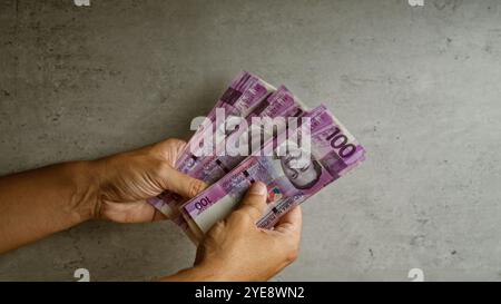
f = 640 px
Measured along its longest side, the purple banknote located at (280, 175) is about 158 mm.
